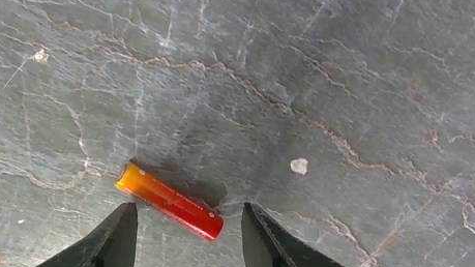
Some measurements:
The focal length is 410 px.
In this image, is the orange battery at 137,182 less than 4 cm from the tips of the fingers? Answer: yep
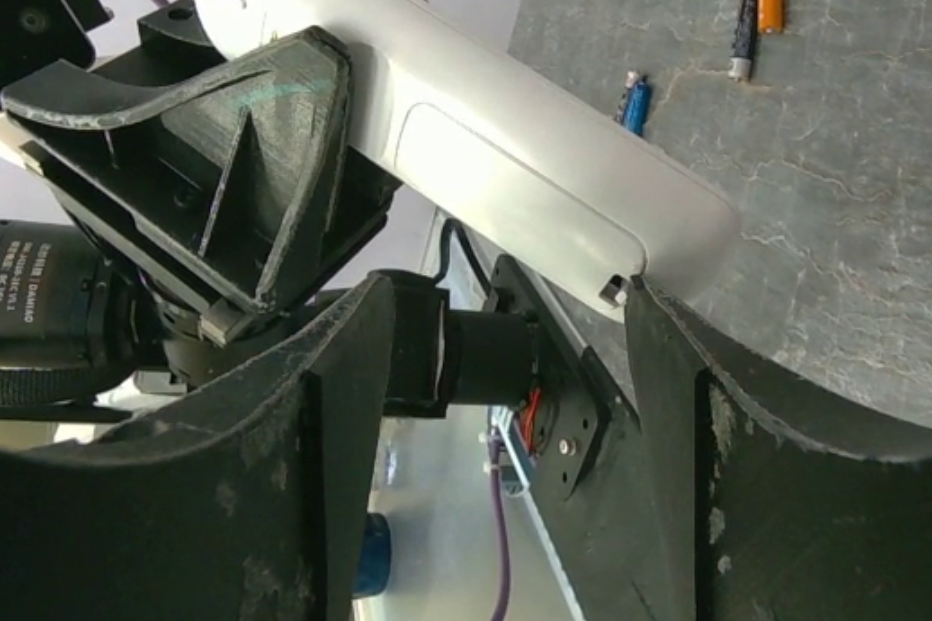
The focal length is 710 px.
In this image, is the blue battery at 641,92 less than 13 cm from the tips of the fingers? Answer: nope
